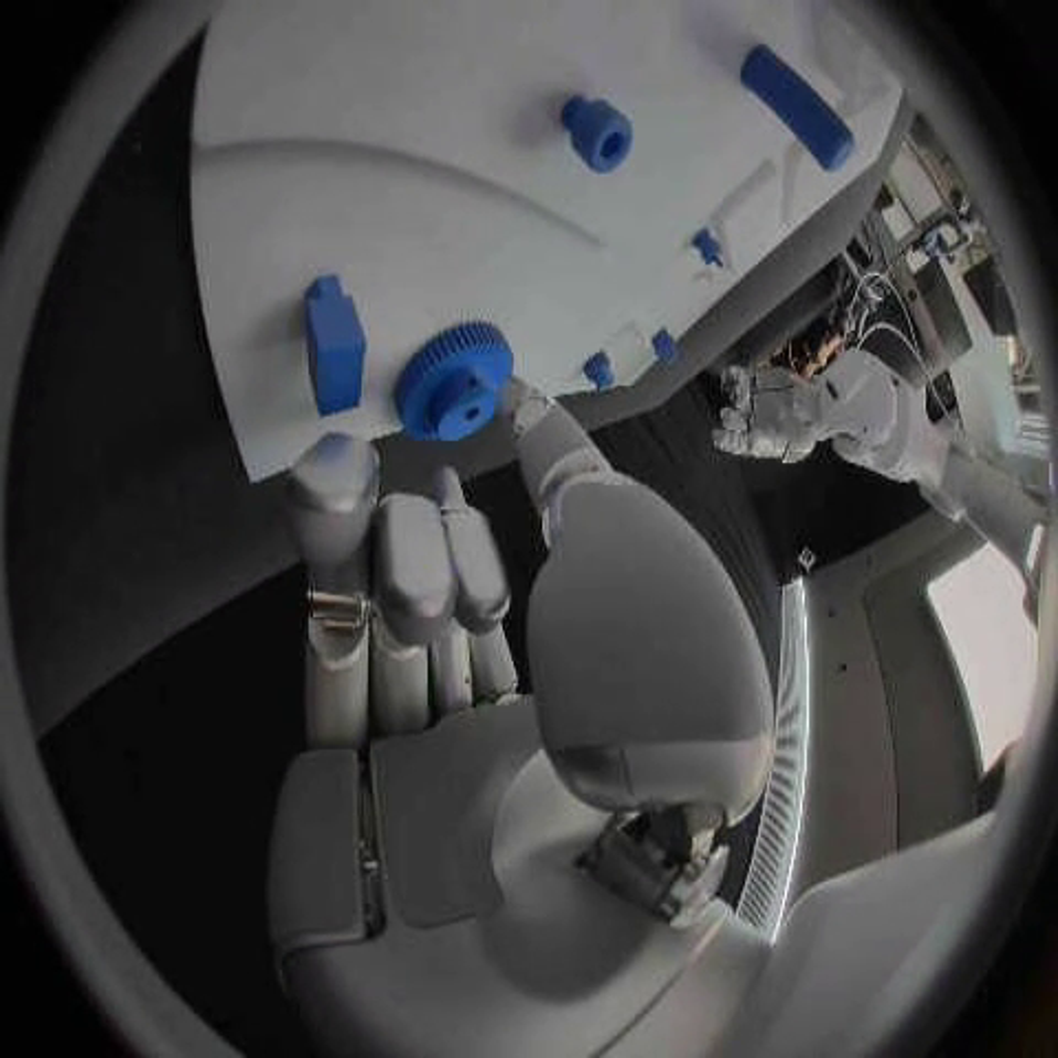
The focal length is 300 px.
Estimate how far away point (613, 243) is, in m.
0.12
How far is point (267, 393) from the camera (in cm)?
7.9
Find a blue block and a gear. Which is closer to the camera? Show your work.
Blue block: at (331, 342), depth: about 5.8 cm
Gear: at (457, 378), depth: about 12.8 cm
Compare the depths: 5.8 < 12.8
Closer: blue block
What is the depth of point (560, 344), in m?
0.18
